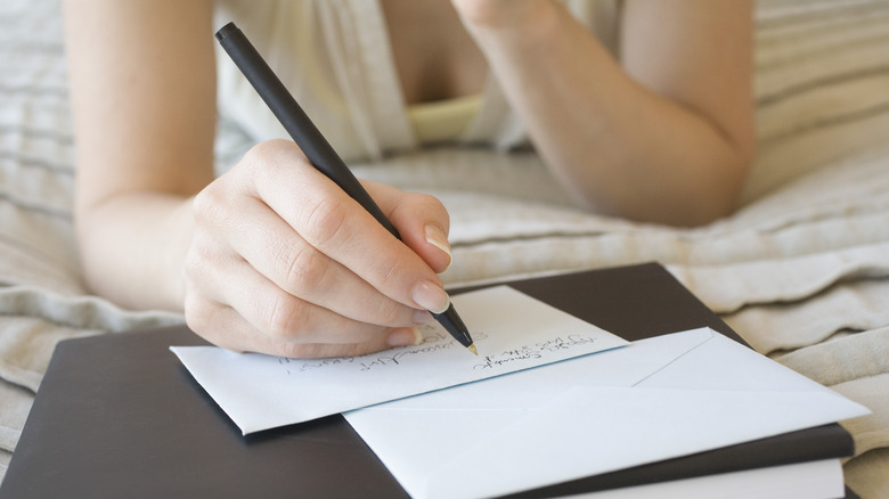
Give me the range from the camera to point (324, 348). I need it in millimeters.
~435 millimeters
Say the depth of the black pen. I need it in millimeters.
~409 millimeters
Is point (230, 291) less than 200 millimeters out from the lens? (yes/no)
No
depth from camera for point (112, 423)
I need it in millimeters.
~402 millimeters
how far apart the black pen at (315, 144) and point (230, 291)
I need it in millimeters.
~60 millimeters
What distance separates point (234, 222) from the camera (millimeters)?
~422 millimeters
